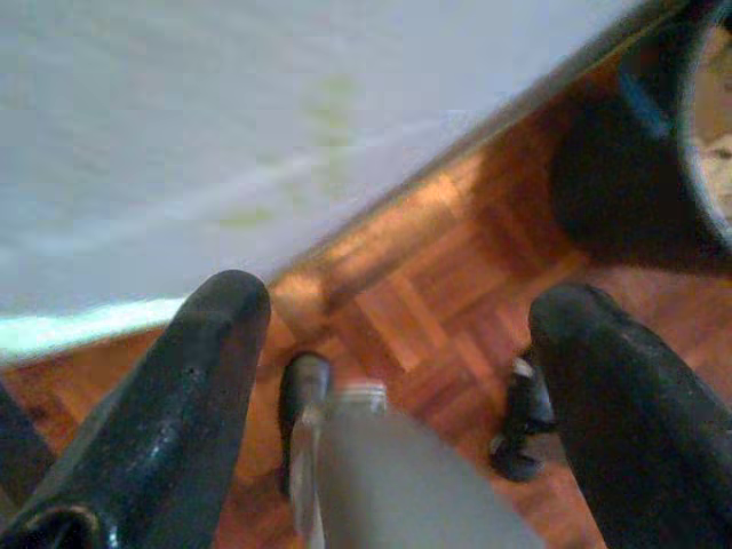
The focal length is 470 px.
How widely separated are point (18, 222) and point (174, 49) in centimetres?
6.9

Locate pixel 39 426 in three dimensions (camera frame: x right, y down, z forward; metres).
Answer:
(-0.410, 0.193, 0.586)

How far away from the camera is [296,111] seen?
0.162m

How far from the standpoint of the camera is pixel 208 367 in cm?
6.8

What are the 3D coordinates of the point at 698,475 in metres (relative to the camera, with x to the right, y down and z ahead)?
(0.041, 0.025, 0.057)

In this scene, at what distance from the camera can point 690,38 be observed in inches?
14.27

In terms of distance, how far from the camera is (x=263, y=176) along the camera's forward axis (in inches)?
7.94

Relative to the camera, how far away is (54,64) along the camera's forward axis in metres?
0.089

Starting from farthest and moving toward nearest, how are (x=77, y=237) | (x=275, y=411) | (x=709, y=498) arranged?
(x=275, y=411) → (x=77, y=237) → (x=709, y=498)

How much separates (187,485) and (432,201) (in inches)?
24.00

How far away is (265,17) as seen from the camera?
0.109m

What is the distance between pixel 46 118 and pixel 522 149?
63.8 centimetres

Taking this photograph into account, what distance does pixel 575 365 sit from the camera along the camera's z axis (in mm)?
84

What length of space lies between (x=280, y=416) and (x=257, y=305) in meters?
0.559

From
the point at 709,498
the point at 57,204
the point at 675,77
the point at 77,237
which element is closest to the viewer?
the point at 709,498

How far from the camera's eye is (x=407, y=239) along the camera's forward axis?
0.647 m

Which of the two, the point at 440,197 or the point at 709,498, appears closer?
the point at 709,498

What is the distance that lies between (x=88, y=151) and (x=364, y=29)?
0.083 meters

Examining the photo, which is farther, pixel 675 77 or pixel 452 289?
pixel 452 289

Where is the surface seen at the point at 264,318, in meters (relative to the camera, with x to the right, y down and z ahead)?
(-0.023, 0.010, 0.106)

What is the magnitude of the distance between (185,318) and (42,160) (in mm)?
68

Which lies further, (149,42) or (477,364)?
(477,364)

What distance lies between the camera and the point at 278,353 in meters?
0.641
